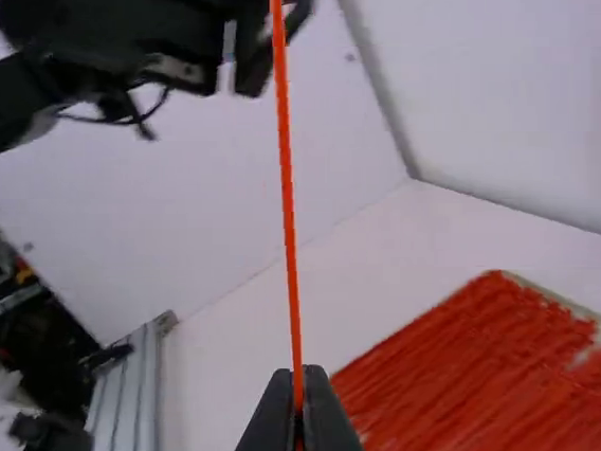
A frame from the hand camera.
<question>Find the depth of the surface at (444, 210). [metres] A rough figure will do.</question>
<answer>0.79 m.</answer>
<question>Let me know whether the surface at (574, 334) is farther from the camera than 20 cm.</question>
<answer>Yes.</answer>
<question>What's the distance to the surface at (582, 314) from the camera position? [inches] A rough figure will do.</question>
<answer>18 in.</answer>
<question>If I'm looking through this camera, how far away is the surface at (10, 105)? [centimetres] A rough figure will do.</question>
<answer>26 cm.</answer>
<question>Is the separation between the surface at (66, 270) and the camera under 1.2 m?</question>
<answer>Yes.</answer>
